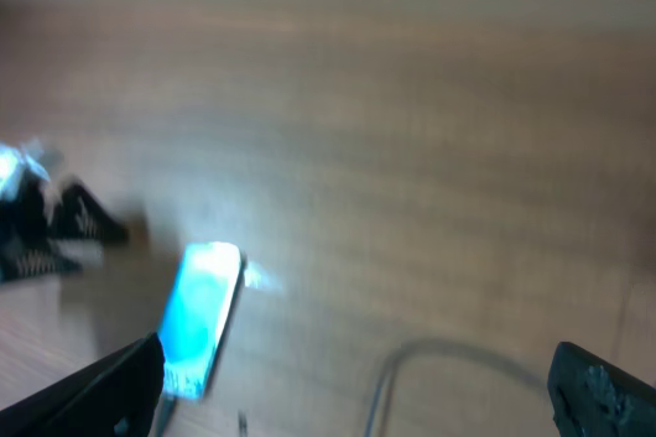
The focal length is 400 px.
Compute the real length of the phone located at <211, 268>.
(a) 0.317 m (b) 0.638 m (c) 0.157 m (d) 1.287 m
(c) 0.157 m
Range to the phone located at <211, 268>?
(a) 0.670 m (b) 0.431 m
(b) 0.431 m
